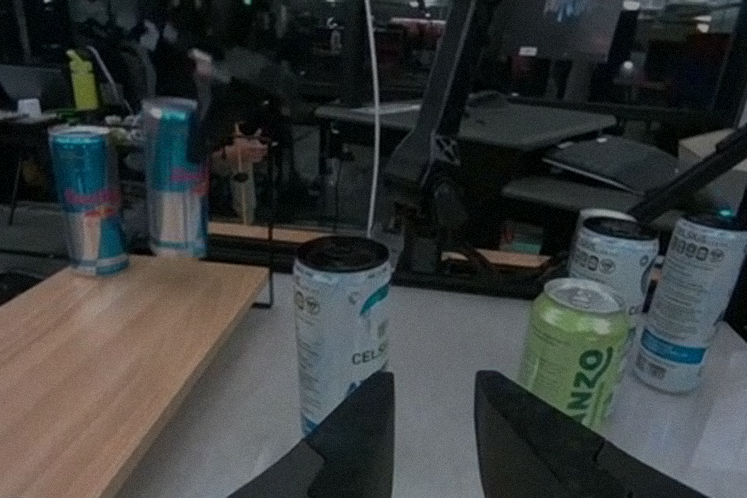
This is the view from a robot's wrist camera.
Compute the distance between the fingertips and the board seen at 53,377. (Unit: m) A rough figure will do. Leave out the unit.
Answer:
0.35
